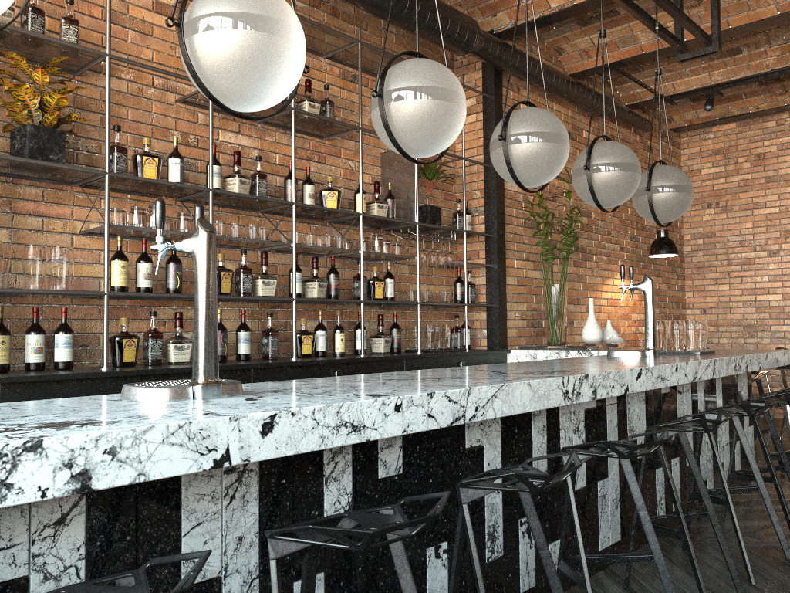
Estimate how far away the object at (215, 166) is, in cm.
387.4
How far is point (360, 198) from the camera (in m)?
4.68
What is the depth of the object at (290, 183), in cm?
427.4
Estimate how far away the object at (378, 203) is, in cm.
481.6
